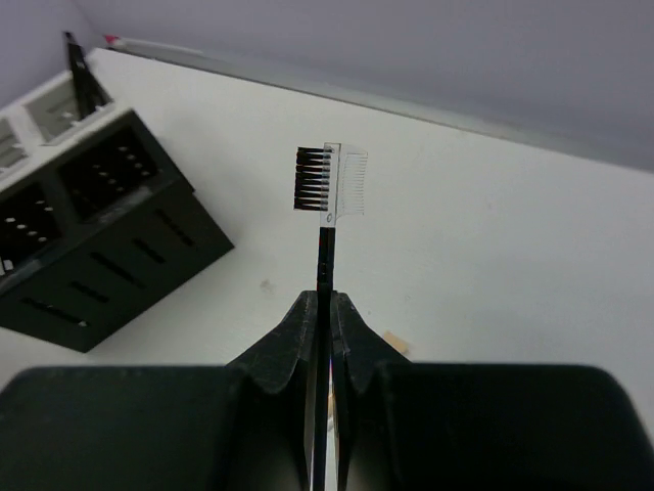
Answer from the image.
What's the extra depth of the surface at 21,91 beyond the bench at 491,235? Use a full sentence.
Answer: The camera's distance to the surface at 21,91 is greater than its distance to the bench at 491,235 by 21.5 centimetres.
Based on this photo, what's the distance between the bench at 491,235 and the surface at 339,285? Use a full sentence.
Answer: distance from the bench at 491,235 to the surface at 339,285 is roughly 15.7 centimetres
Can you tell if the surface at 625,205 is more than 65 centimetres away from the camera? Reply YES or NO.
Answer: NO
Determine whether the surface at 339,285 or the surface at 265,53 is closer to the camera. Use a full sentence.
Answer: For the surface at 339,285 versus the surface at 265,53, closer to the camera is the surface at 339,285.
